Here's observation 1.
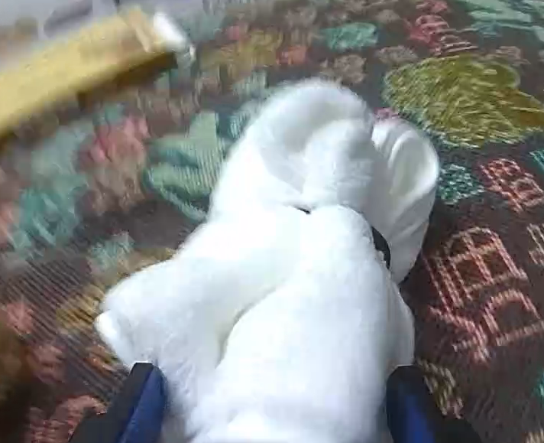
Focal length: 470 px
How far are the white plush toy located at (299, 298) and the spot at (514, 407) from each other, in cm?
Roughly 8.7 cm in a straight line.

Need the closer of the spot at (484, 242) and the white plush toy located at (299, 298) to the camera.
Looks like the white plush toy located at (299, 298).

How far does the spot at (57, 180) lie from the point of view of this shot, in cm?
26.4 cm or so.

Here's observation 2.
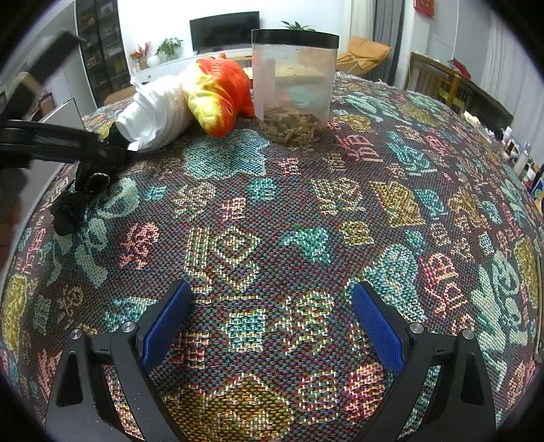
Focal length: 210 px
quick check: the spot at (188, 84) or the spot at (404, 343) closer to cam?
The nearer one is the spot at (404, 343).

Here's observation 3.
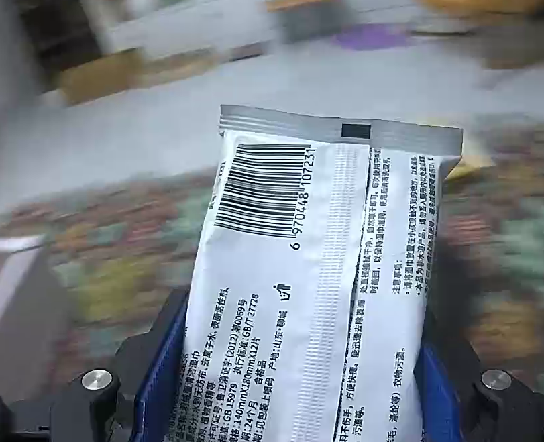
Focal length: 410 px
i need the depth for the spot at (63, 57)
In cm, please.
It's about 290.8 cm away.

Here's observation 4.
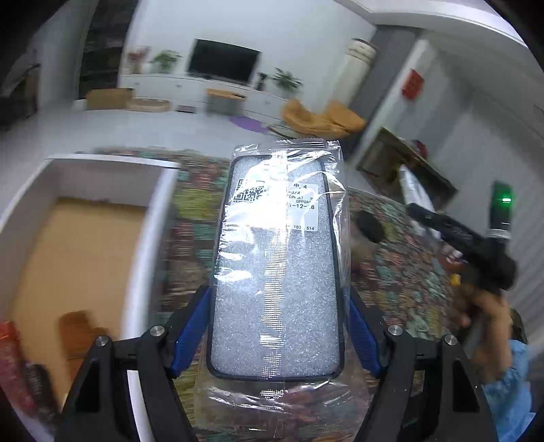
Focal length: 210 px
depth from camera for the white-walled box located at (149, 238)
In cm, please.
Roughly 22.7 cm.

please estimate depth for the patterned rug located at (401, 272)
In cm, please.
The camera is 55.2 cm from the patterned rug located at (401, 272).

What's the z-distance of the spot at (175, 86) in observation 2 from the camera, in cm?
Around 16.0 cm.

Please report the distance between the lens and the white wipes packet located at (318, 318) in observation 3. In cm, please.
I'd say 9.1 cm.

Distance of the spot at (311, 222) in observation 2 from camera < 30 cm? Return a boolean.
true

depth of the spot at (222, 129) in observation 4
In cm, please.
Approximately 204.2 cm.

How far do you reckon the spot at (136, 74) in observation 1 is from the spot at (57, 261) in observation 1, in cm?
It comes to 16.3 cm.

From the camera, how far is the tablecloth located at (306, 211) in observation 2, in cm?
Estimated at 15.0 cm.

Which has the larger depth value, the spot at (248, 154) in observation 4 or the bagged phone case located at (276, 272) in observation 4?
Looks like the spot at (248, 154) in observation 4.

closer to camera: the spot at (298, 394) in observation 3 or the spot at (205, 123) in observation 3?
The spot at (298, 394) in observation 3 is closer.

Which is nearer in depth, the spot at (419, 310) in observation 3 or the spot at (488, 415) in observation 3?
The spot at (488, 415) in observation 3 is closest.

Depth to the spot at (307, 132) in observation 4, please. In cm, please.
Its depth is about 189.1 cm.

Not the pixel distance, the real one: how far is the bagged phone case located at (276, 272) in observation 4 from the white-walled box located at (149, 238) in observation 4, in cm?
Approximately 19.1 cm.

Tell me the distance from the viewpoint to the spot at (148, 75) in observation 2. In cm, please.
Somewhere near 195.5 cm.

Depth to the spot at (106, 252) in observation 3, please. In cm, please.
I'd say 52.8 cm.

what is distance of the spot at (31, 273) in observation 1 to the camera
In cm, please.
About 21.5 cm from the camera.

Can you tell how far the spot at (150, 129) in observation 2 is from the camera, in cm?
It's 17.4 cm away.

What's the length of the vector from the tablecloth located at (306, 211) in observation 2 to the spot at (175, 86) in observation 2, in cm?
approx 17.6 cm

